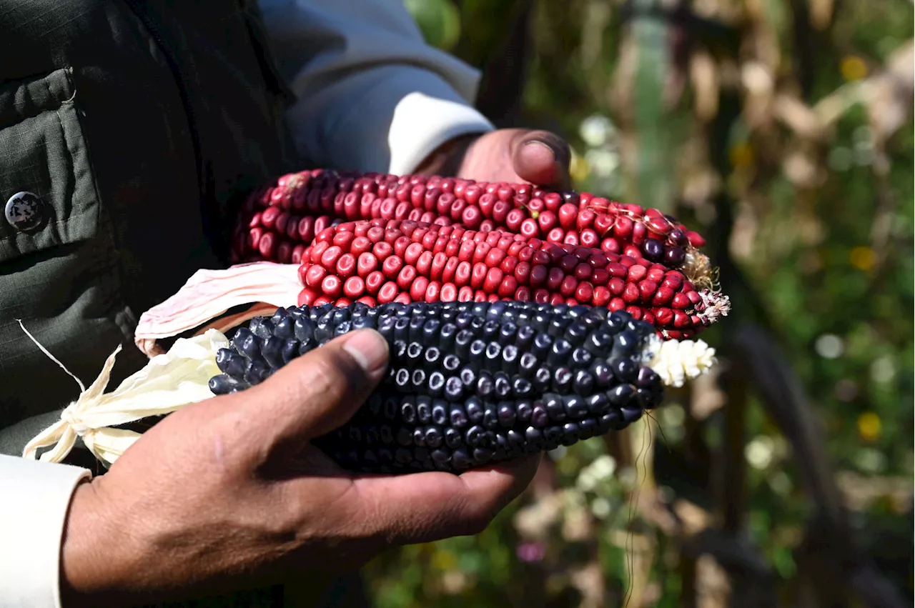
How much distance separates the camera from the red corn cob located at (467, 209) (cm)? Reply in plain English.
Answer:
In camera coordinates, the red corn cob located at (467, 209) has a depth of 50.2 cm.
If I'm looking through this camera, how far away is the spot at (184, 39) (cm)? Reply in plain English.
Answer:
Judging by eye, the spot at (184, 39) is 49.5 cm from the camera.
distance camera the corn cob located at (473, 379)
Measure in cm. Reply in plain English.
Answer:
In camera coordinates, the corn cob located at (473, 379) has a depth of 42.5 cm.
